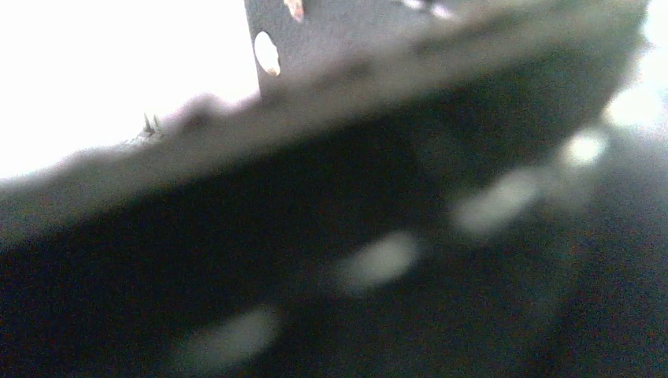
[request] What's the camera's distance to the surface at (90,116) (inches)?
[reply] 26.2
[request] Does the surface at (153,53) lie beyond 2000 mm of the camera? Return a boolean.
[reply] False
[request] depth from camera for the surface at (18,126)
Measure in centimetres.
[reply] 53.0
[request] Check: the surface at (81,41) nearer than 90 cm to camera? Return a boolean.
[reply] True
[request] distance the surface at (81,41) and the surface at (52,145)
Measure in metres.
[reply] 0.197
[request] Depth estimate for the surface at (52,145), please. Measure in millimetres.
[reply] 593
